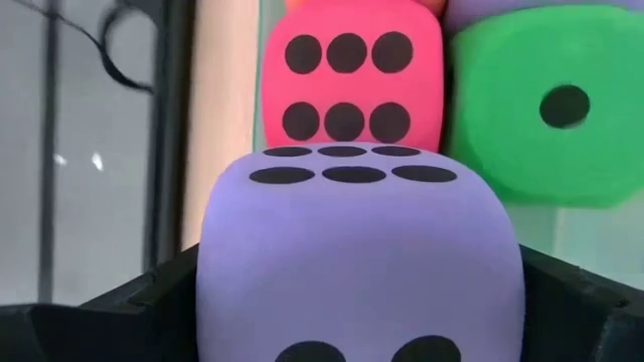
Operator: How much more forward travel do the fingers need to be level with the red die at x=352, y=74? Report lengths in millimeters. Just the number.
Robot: 11
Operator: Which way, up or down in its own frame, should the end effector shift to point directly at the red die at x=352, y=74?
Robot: up
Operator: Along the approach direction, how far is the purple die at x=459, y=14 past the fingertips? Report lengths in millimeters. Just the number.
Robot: 26
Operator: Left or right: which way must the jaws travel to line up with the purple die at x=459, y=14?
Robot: right
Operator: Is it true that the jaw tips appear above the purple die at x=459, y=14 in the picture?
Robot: nope
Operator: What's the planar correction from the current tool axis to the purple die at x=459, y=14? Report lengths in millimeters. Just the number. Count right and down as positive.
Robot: (35, -72)
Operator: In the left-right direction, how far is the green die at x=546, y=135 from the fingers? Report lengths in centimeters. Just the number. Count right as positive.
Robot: 5.5
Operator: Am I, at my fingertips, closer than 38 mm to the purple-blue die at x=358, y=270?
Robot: nope
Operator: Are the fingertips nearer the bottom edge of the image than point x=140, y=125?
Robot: yep
